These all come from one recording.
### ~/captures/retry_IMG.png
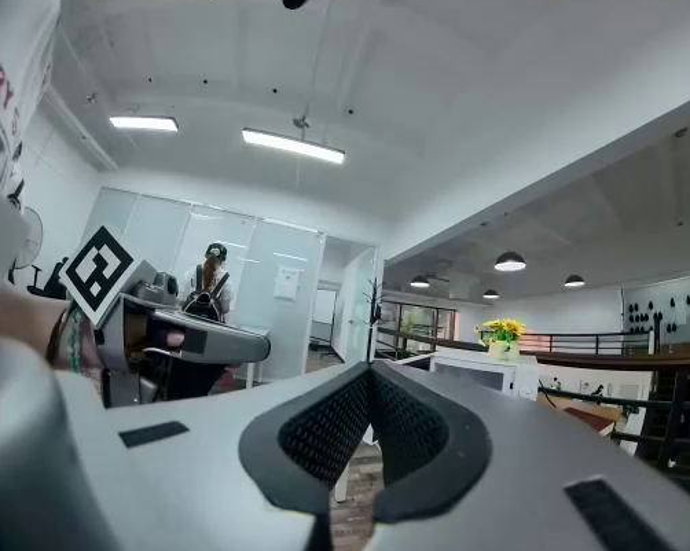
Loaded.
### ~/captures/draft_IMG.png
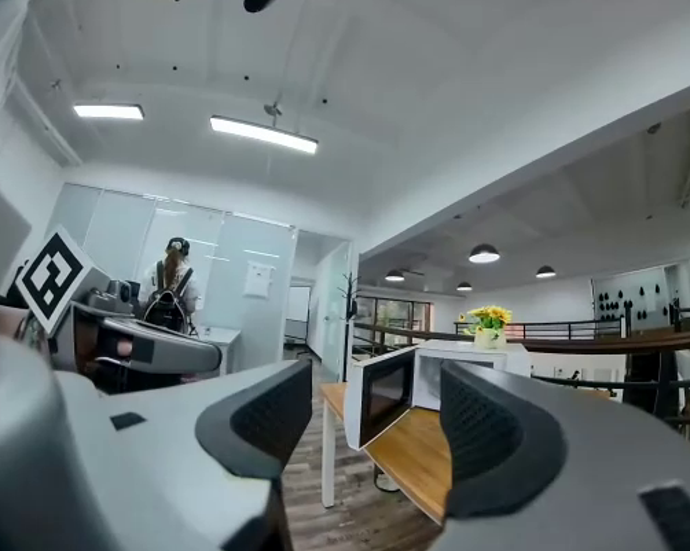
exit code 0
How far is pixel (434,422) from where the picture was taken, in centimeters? 58 cm
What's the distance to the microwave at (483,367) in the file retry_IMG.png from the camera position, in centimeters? 62 cm
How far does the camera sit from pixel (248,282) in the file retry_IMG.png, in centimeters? 292 cm
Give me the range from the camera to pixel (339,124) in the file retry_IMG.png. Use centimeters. 253 cm
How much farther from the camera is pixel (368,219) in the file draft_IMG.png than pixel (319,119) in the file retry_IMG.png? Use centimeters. 80 cm
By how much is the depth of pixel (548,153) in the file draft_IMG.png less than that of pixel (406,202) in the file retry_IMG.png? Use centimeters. 223 cm
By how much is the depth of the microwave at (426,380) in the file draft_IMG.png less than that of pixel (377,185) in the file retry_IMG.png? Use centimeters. 269 cm
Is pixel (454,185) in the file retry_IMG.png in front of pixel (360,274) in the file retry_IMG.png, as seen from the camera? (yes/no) yes
